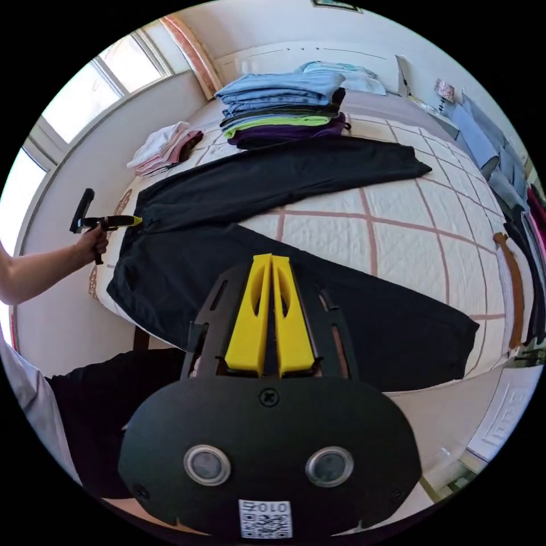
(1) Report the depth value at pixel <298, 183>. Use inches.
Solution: About 14.2 in
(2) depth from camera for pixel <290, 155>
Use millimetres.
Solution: About 401 mm
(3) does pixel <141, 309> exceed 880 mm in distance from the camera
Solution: No
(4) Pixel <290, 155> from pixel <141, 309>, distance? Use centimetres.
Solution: About 63.2 cm
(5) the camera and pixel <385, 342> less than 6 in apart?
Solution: No
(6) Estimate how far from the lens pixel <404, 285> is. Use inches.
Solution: About 10.0 in
